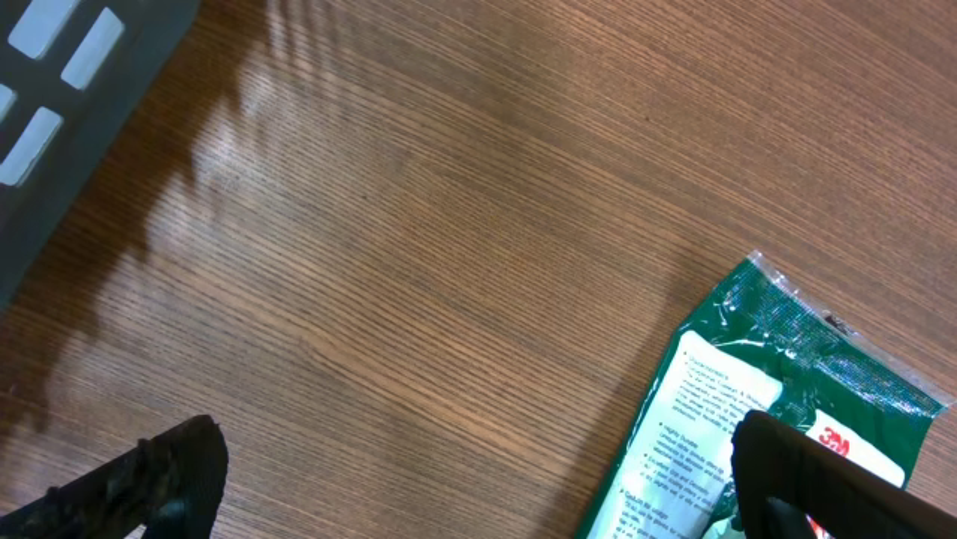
forward gripper travel left to the green packet (centimeters): 11.5
the green packet lateral displacement from the jaws (centimeters; count right as positive): 13.3
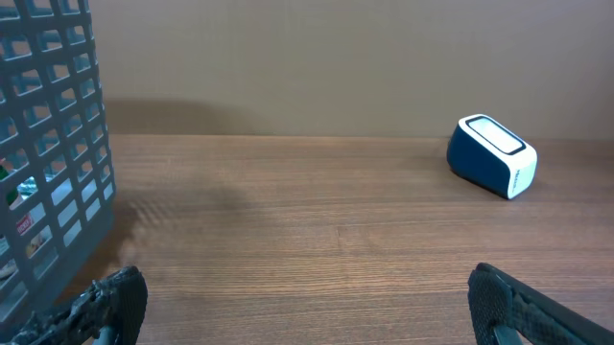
forward gripper travel left to the basket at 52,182 (centimeters): 14.4
the basket lateral displacement from the jaws (centimeters; count right as positive): -20.2
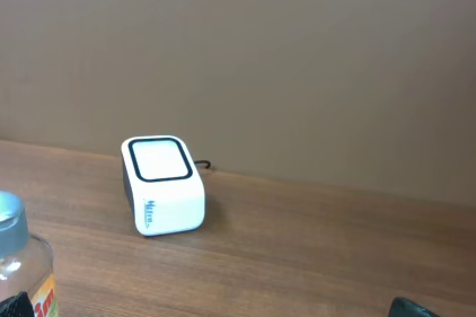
forward gripper travel left to the bottle (centimeters): 7.7
the bottle lateral displacement from the jaws (centimeters; use signs: + is right): -10.5
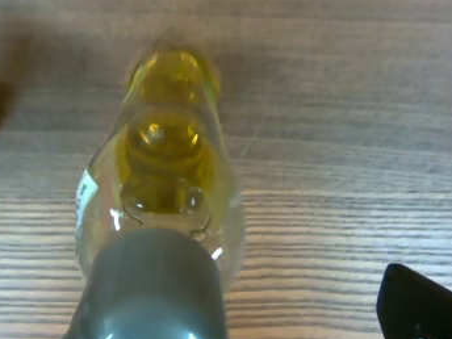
the bottle at 141,294 lateral displacement from the jaws (centimeters; use signs: + is right): -0.5
